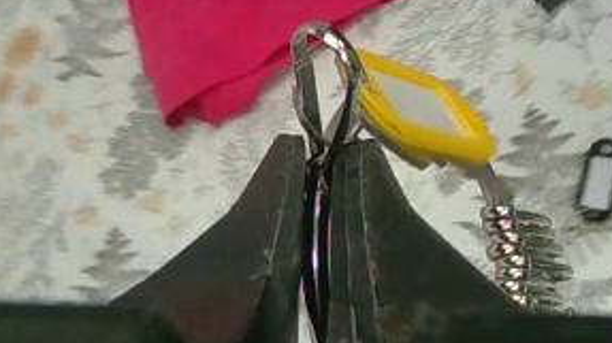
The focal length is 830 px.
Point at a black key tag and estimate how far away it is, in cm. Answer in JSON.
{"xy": [604, 165], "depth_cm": 45.7}
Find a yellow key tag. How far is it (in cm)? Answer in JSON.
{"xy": [414, 111], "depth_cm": 15.5}
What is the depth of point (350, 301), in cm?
7.7
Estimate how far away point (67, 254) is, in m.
0.588
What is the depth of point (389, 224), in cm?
9.9
